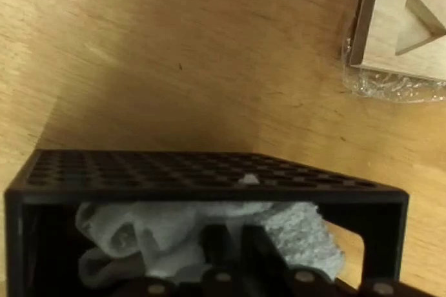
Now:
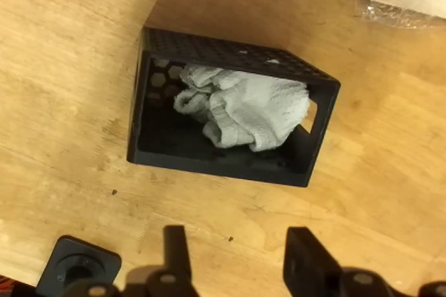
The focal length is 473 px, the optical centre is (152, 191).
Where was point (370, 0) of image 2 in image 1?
[362, 68]
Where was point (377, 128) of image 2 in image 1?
hidden
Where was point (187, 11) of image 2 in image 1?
[98, 104]
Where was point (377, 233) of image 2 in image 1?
out of view
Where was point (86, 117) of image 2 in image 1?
out of view
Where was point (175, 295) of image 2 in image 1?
on the gripper
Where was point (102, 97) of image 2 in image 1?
out of view
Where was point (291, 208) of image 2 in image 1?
out of view
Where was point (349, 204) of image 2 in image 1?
out of view
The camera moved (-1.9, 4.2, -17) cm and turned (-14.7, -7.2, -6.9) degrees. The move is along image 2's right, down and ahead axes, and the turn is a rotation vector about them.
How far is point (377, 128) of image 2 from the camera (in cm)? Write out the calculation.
In image 1: hidden, so can't triangulate
Estimated depth ≈ 47.0 cm
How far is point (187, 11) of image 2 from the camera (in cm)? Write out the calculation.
In image 1: (98, 104)
Lens distortion: small
Without the rotation = (98, 104) rotated by (14.7, 7.2, 6.9) degrees = (175, -33)
Shift in y = -33 - 11 = -44 px
Pixels from centre = -33 - 191 = -224 px
Depth = (focal length · move down - pixels from centre · move ahead) / shift = (473 · 4.2 - (-224) · (-17)) / (-44) = (1986.6 - 3808) / (-44) = -1821.4 / (-44) = 41.4 cm
